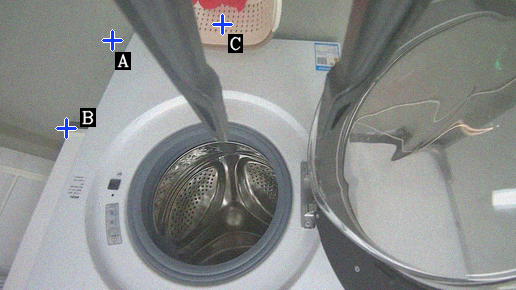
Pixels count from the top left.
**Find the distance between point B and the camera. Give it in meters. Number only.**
1.239

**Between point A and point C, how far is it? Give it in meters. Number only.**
0.428

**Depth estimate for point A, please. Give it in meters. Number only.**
0.768

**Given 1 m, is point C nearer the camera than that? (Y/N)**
Y

